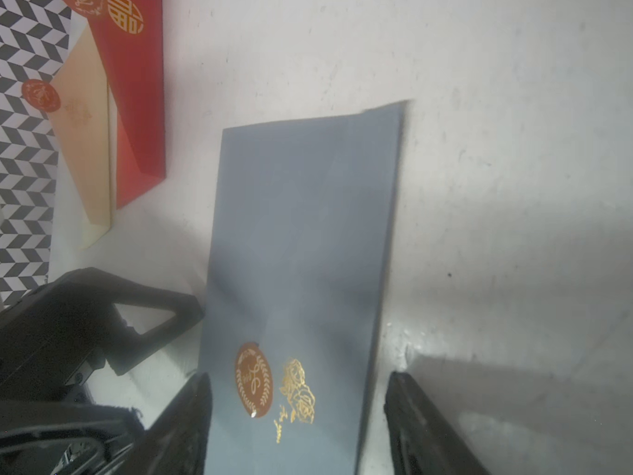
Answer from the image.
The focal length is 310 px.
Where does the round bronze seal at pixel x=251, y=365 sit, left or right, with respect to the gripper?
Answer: Left.
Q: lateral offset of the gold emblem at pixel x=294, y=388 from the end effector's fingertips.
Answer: Right: 5 mm.
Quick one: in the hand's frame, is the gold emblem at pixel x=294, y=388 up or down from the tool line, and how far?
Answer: Down: 29 mm.
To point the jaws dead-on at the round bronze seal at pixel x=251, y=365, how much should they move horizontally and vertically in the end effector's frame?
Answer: Left: 15 mm, then down: 38 mm.
